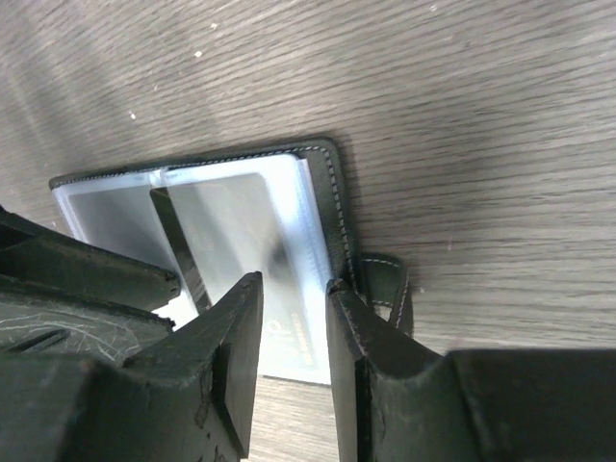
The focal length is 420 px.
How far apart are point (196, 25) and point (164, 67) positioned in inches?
0.87

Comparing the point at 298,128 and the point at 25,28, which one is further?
the point at 25,28

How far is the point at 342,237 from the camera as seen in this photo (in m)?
0.14

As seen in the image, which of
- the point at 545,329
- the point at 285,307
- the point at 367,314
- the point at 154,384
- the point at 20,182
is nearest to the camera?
the point at 154,384

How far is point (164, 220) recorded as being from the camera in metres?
0.17

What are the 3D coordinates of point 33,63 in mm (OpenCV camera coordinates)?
(-122, -75, 182)

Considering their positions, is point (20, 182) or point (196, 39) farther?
point (20, 182)

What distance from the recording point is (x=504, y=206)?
11.7 centimetres

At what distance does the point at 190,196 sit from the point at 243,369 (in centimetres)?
8.4

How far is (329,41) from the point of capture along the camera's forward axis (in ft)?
0.39

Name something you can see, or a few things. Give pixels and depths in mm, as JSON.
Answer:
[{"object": "pale card", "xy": [229, 221], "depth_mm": 157}]

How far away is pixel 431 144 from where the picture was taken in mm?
119

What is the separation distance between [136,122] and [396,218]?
11.1cm

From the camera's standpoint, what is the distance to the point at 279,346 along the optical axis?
0.17 m

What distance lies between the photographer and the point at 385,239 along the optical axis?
0.14 meters

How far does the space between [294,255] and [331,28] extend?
0.243ft

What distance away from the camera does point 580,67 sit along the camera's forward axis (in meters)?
0.10

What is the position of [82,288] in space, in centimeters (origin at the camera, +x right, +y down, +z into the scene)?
(-9.5, 2.4, 17.2)
